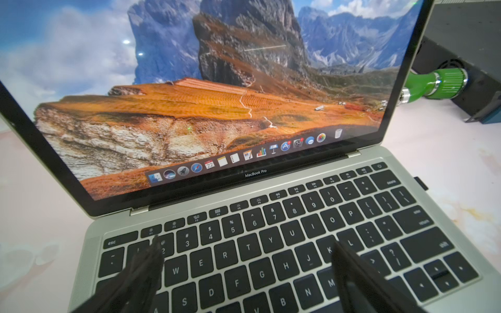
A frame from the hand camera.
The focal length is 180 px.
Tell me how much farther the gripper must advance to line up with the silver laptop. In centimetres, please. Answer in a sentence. That'd be 6.7 cm.
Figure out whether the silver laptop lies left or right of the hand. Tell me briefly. Looks like left.
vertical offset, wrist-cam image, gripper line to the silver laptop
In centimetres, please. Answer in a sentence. It's 5.0 cm up.
